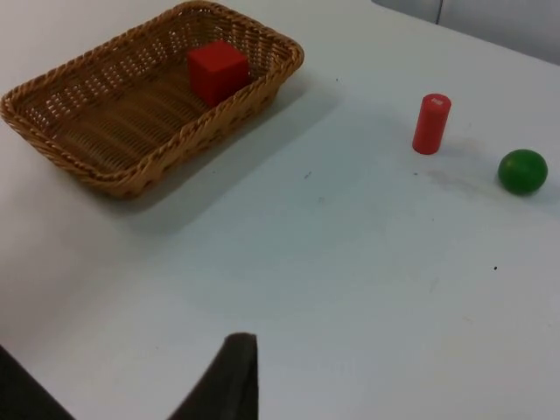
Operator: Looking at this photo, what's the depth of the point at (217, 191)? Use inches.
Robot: 21.6 inches, roughly.
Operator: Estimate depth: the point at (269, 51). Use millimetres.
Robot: Roughly 632 millimetres.
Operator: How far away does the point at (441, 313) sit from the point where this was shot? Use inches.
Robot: Estimated at 17.7 inches.
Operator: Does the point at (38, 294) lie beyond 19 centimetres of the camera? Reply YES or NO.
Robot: YES
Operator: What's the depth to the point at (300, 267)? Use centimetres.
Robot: Estimated at 48.4 centimetres.
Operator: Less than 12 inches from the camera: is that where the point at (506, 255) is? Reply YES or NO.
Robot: NO
